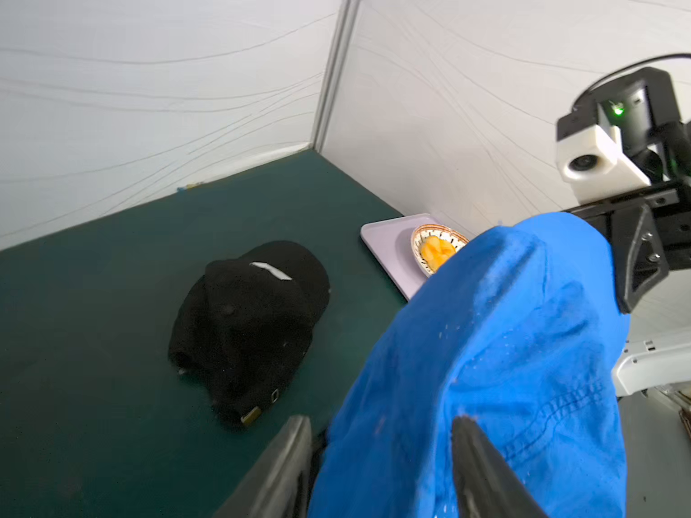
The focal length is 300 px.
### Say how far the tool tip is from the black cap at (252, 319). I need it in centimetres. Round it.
32 centimetres

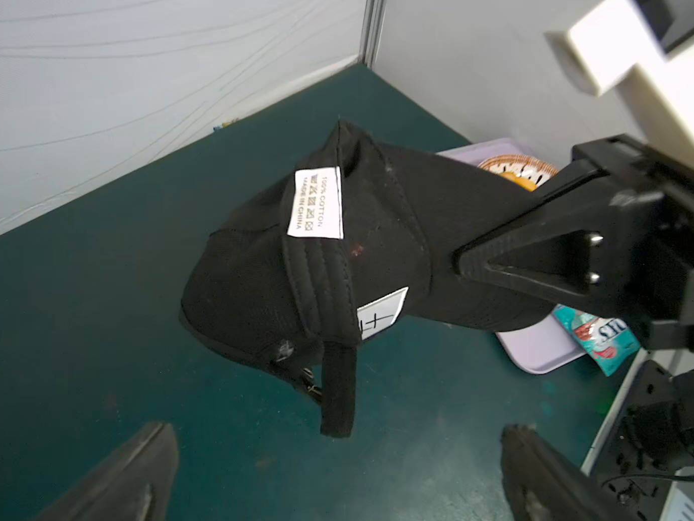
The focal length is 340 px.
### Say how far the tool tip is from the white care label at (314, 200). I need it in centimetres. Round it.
9 centimetres

